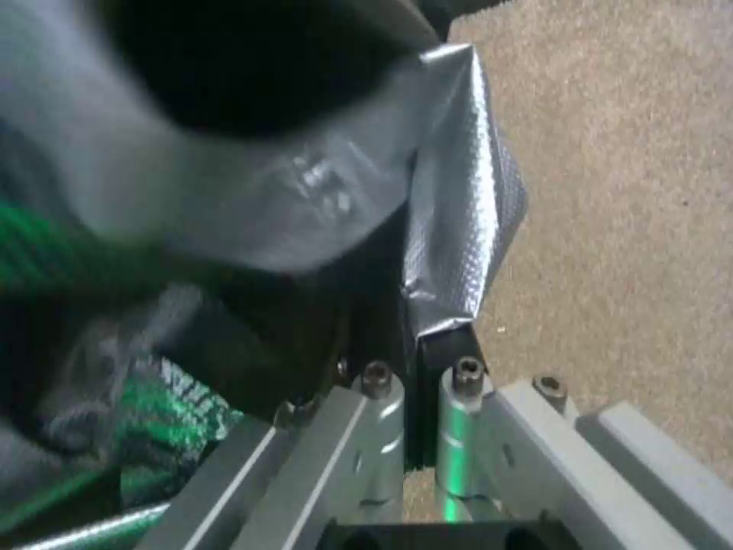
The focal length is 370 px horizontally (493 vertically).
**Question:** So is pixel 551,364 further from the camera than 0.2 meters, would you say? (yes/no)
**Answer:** Yes

